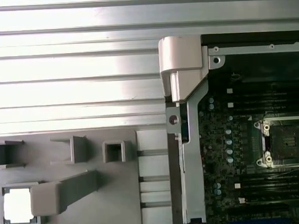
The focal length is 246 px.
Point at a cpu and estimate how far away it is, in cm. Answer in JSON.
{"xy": [18, 204], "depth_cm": 35.1}
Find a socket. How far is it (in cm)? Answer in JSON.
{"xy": [288, 142], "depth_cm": 36.1}
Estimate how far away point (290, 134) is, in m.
0.361
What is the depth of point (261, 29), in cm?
38.9
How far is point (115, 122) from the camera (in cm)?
37.9
